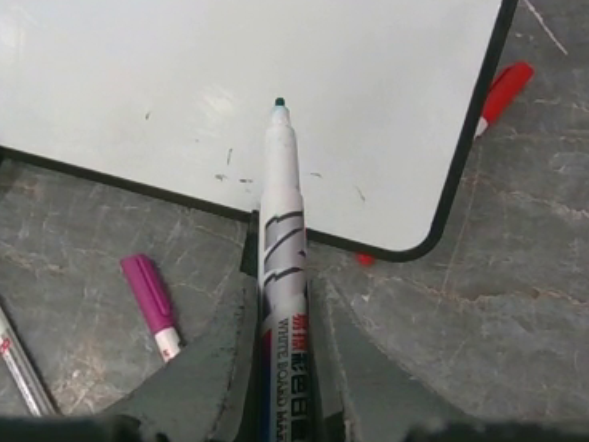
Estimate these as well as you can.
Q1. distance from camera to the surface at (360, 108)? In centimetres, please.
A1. 28.9

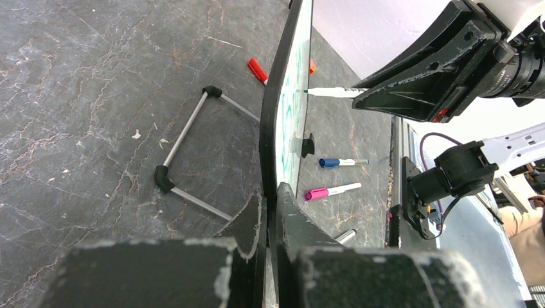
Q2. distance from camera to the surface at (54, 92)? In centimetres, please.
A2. 22.7

